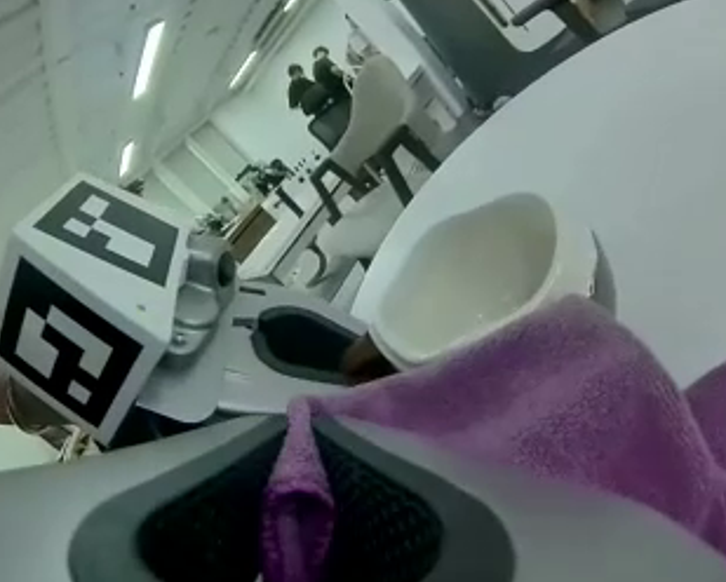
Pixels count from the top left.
**How far is pixel <365, 235> away from pixel <327, 102> in feet? Leave out the unit.**
8.2

**What's the camera's distance to pixel <365, 235> in feet? Leave out the unit.**
3.5

**Looking at this photo, is pixel <334, 163> farther from the camera than pixel <513, 160>? Write 1 for yes and 0 for no.**
1

**Depth reading at pixel <85, 19> in feet? Leave out the unit.**
5.9

**quick q: pixel <327, 102> farther from cam than pixel <494, 45>? Write 1 for yes and 0 for no.**
1

